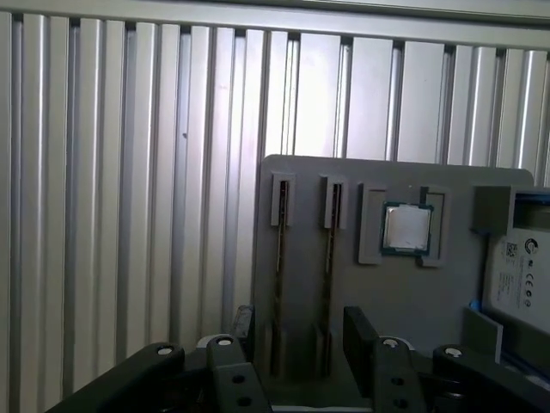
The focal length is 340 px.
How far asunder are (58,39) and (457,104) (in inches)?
11.73

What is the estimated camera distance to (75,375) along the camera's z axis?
0.844ft

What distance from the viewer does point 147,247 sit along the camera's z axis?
0.832ft

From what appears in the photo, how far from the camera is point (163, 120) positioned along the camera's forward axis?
0.249 meters

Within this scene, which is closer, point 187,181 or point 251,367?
point 251,367

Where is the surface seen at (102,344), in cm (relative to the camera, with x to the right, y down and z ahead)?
(-13.2, 10.2, 25.7)

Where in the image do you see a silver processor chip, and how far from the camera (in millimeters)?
[406, 227], 239 millimeters

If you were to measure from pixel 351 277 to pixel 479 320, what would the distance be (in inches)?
3.73

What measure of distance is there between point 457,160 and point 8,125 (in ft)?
1.099

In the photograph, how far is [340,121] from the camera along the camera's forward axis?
0.828 ft

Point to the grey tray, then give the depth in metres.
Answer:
[395, 292], 0.254 metres

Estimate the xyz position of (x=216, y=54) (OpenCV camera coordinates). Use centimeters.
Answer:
(-4.3, -11.4, 24.7)

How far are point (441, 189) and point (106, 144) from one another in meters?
0.244

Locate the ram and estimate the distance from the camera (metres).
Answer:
(281,259), 0.248 metres

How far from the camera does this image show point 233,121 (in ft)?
0.821

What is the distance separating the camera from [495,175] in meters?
0.251

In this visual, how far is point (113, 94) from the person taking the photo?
246 millimetres

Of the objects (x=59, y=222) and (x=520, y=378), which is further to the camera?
(x=59, y=222)

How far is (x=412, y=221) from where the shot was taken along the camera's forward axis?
9.40 inches
